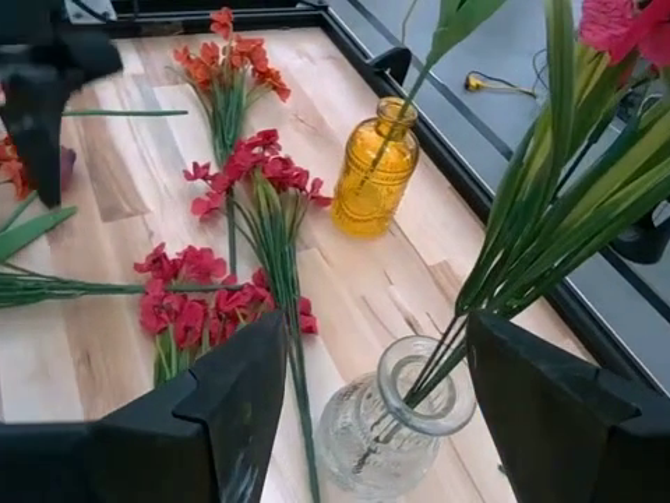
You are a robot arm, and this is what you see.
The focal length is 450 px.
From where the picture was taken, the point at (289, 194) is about 43.7 centimetres away.
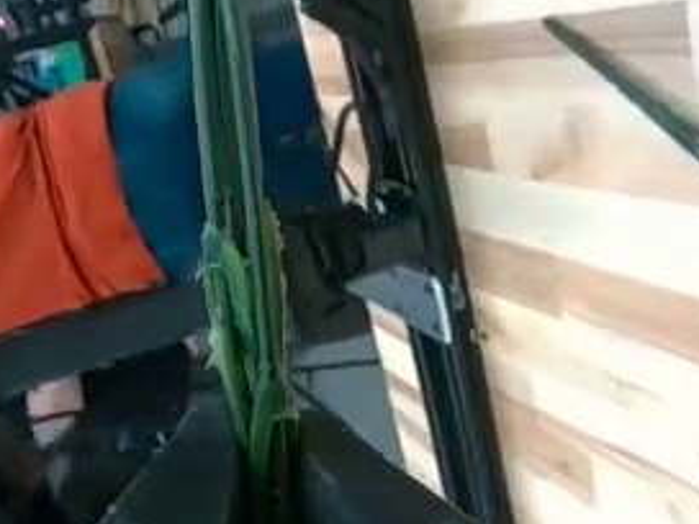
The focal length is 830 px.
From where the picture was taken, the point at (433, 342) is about 66.0 centimetres away.
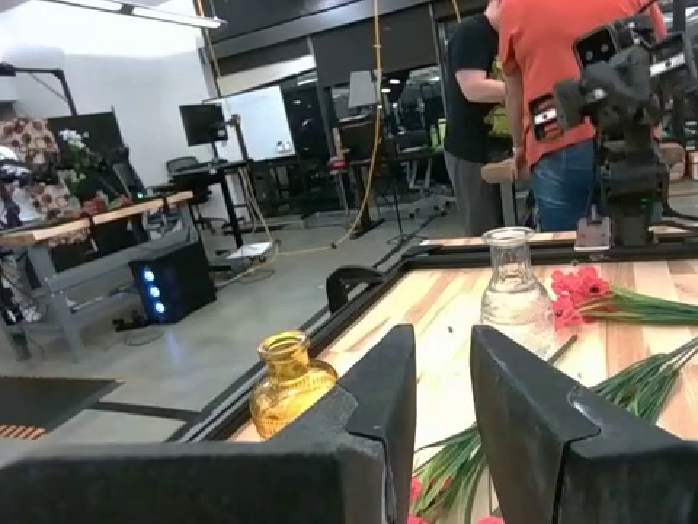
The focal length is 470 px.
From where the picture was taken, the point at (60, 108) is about 435.5 centimetres away.
